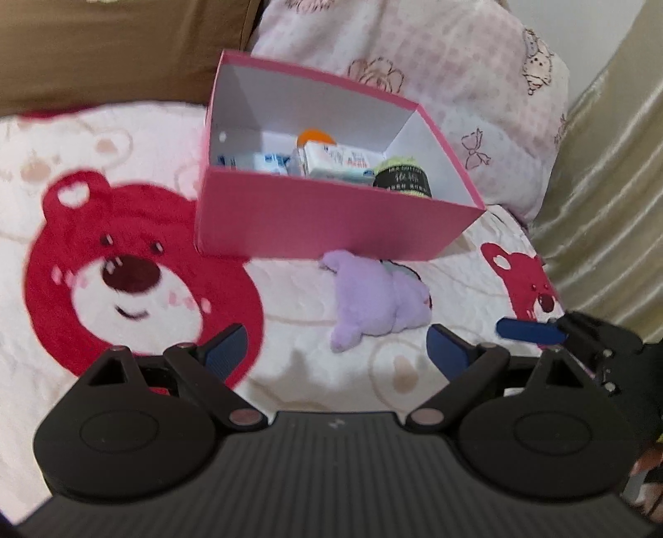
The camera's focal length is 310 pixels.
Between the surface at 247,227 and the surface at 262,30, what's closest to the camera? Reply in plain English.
Measured from the camera, the closer of the surface at 247,227 and the surface at 262,30 is the surface at 247,227.
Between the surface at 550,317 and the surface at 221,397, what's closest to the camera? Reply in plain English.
Measured from the camera, the closer of the surface at 550,317 and the surface at 221,397 is the surface at 221,397.
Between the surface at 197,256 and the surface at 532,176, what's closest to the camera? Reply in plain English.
Measured from the camera, the closer of the surface at 197,256 and the surface at 532,176 is the surface at 197,256.
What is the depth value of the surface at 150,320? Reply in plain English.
In camera coordinates, the surface at 150,320 has a depth of 204mm.
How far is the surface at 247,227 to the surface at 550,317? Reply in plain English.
A string stretched from the surface at 247,227 to the surface at 550,317 would measure 491mm.
